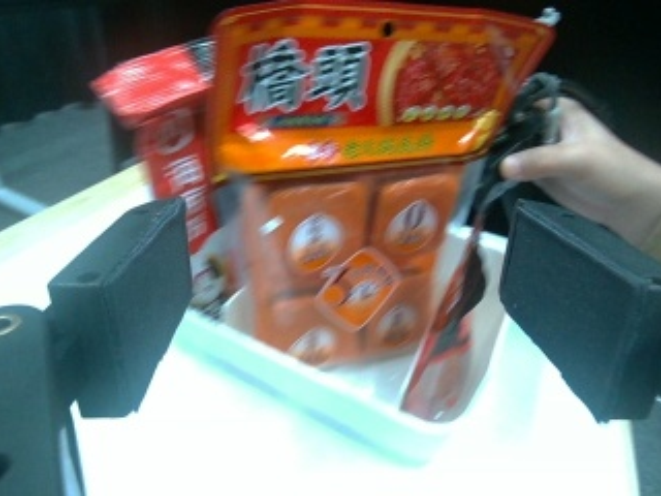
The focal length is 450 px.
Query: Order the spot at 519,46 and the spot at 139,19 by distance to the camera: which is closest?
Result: spot at 519,46
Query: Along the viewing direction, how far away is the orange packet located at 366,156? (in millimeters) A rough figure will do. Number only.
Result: 256
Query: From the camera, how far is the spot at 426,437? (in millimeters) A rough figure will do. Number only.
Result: 251
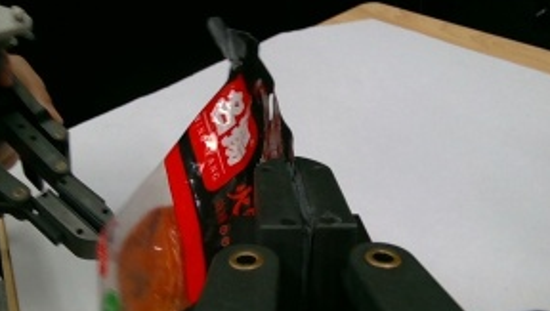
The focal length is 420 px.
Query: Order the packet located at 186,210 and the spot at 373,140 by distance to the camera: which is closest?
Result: packet located at 186,210
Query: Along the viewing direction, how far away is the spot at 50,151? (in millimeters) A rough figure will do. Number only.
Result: 214
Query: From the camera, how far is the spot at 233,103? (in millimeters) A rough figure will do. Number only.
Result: 125
